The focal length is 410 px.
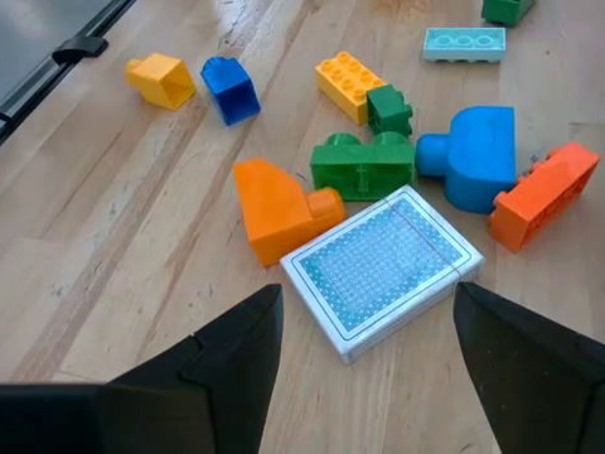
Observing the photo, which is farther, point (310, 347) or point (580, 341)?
point (310, 347)

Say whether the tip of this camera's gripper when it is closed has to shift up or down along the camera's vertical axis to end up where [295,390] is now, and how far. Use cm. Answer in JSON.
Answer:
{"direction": "down", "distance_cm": 6.3}

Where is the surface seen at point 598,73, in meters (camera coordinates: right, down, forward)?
(0.225, -0.117, 0.295)

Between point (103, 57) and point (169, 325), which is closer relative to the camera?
point (169, 325)

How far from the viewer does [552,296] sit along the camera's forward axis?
0.677 feet

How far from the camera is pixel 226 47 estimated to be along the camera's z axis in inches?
16.15

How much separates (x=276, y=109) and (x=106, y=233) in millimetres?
161

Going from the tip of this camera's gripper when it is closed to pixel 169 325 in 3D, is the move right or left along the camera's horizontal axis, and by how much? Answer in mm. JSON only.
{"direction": "left", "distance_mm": 94}

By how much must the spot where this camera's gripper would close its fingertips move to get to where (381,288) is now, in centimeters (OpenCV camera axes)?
(2.4, 1.3, 10.1)

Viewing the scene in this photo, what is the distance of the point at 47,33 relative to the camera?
7.795 ft

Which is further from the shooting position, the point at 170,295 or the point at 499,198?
the point at 170,295

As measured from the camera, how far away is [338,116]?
0.319 m

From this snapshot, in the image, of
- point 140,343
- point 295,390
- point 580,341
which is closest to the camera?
point 580,341

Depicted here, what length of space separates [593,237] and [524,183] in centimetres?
5.3

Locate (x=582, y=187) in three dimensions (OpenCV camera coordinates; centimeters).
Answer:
(16.6, -2.3, 22.9)

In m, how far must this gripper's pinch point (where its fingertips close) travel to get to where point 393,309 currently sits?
0.100

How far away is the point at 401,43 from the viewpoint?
0.361m

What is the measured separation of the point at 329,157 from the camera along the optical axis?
253 millimetres

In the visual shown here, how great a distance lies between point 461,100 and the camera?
12.01 inches

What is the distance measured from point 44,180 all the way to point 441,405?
0.334m

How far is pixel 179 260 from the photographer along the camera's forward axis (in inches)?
10.51

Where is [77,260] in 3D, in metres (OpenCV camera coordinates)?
(-0.151, 0.023, 0.283)

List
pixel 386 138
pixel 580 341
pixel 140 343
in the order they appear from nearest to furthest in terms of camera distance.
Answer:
pixel 580 341
pixel 140 343
pixel 386 138

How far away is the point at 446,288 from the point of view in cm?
20.8

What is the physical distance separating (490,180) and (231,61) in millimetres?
226

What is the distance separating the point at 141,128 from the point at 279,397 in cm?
26.1
